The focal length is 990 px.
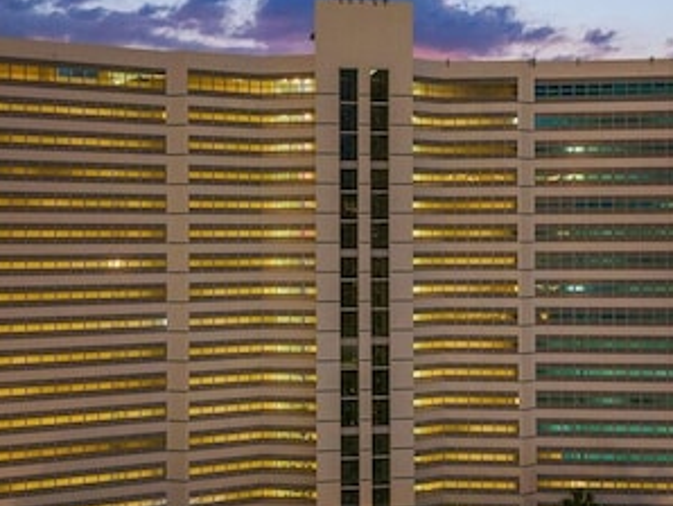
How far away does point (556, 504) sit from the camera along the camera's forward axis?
7573 centimetres

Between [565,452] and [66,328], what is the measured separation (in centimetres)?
3807

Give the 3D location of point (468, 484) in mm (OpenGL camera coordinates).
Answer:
(10049, -17612, -75809)

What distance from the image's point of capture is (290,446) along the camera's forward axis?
74.3 metres

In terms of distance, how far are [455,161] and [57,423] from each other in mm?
34807

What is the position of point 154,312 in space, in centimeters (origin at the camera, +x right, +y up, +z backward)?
(-1325, -436, -7218)

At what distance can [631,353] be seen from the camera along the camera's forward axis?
246ft

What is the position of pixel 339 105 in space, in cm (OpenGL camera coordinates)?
(25, 1089, -7291)

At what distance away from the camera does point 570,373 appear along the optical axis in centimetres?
7546

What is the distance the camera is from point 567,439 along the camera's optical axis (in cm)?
7557

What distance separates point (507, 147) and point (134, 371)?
32562mm

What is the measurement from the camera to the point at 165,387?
72.4 meters

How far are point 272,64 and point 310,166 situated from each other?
8.10 meters

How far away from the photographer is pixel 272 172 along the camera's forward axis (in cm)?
7476

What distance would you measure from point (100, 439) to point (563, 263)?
36582 mm

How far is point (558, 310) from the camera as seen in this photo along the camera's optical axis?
7559 centimetres

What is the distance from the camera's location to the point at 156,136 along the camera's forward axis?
72.1m

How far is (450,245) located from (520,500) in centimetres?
1998
